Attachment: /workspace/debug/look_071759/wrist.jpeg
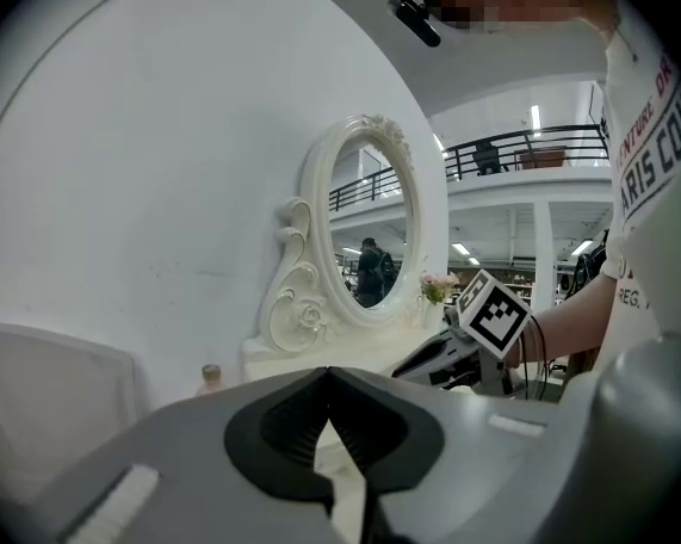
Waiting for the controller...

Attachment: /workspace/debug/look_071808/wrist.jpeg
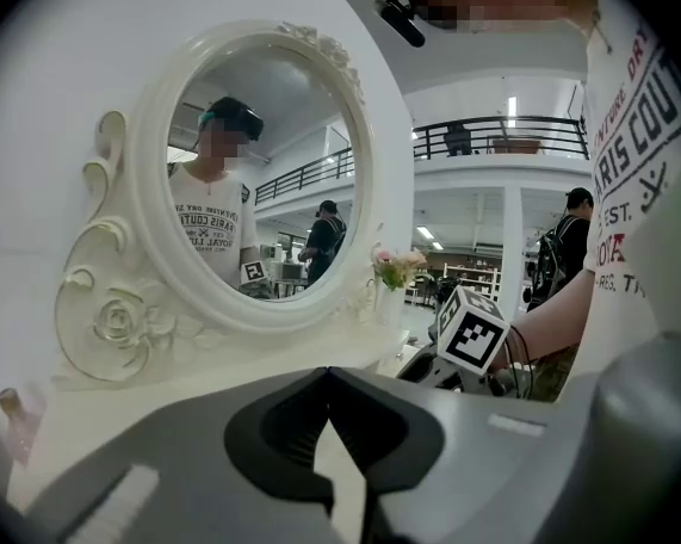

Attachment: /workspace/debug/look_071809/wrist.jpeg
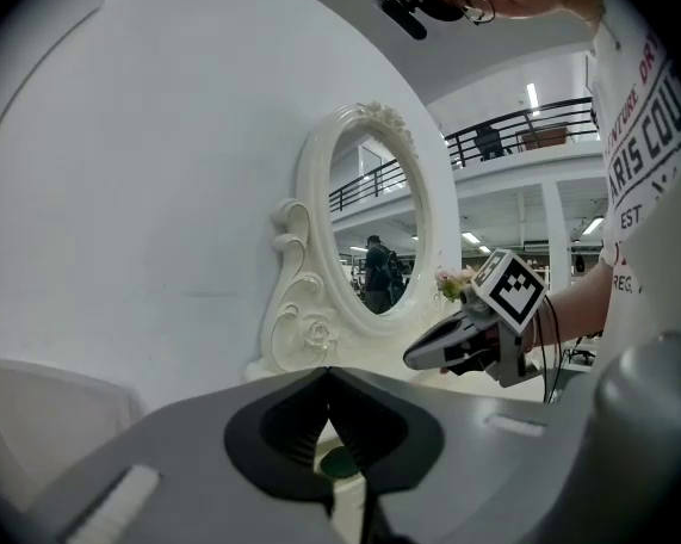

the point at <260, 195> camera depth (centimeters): 30.4
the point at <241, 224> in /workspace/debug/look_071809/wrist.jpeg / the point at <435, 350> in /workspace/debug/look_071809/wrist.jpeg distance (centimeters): 35.2
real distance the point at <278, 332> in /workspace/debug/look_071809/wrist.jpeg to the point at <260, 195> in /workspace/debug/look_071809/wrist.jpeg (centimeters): 25.0
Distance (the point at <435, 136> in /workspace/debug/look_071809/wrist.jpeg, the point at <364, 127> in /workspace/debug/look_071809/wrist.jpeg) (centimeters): 80.7
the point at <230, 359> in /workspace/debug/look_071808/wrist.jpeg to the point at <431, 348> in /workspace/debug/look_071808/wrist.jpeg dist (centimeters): 31.5
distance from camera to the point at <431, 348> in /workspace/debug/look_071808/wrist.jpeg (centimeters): 25.8
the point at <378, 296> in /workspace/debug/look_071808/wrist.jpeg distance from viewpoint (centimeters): 60.6
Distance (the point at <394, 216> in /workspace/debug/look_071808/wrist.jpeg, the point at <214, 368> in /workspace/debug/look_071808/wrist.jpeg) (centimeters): 69.8
